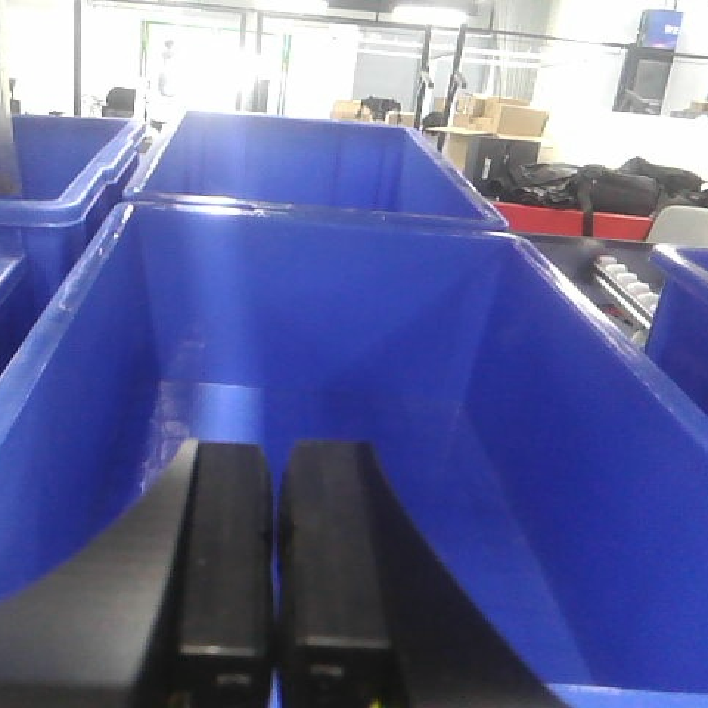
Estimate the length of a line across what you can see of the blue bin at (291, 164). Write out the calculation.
Real size ≈ 34.1 cm
Endpoints: (153, 153), (466, 180)
Size in pixels = √((466 − 153)² + (180 − 153)²) = 314 px
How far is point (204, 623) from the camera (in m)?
0.079
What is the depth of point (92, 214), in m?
0.571
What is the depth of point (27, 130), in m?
0.825
